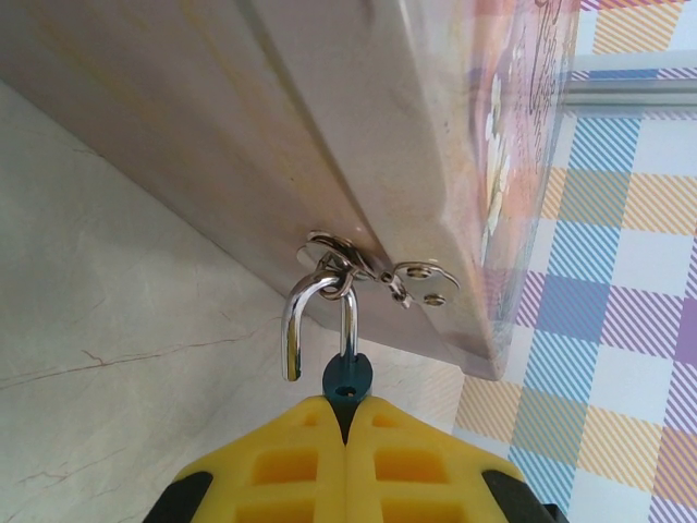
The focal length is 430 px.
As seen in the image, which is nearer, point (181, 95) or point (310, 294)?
point (181, 95)

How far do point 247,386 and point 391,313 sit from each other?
0.069m

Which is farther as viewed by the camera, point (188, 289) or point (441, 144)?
point (188, 289)

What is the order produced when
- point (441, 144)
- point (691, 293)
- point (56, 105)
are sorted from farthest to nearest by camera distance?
1. point (691, 293)
2. point (56, 105)
3. point (441, 144)

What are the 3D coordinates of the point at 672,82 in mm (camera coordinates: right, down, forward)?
(483, -264, 620)

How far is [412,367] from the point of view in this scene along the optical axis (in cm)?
36.6

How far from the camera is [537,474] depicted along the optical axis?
60.8cm

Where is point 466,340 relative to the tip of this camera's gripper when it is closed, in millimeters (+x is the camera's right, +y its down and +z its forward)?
(38, -11, 42)

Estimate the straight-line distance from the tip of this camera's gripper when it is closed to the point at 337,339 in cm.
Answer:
13.8

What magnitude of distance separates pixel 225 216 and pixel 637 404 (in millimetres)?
673

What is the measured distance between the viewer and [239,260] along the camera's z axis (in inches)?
5.89

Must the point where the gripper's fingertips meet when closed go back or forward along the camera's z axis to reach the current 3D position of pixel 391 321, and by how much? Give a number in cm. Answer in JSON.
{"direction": "forward", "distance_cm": 5.7}

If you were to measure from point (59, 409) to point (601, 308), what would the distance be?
686mm

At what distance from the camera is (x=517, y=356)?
65.4 cm

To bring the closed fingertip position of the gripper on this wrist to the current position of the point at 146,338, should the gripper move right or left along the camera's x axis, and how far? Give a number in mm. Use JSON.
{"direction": "left", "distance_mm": 58}

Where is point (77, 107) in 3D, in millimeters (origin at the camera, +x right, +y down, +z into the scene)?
(-50, -30, 80)

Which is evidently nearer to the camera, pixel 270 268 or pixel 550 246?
pixel 270 268

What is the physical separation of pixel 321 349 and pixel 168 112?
16.6cm

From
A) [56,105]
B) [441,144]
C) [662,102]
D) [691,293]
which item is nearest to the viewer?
[441,144]

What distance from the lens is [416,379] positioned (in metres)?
0.387

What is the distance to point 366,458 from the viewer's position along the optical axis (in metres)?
0.066

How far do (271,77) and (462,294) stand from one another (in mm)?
62

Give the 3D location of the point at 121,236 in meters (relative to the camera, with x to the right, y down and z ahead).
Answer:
(-0.058, -0.007, 0.111)

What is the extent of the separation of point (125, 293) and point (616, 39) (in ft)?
2.301

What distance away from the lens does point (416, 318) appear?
0.136m

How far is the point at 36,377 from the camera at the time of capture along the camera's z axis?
0.098 metres

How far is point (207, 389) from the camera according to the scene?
0.491ft
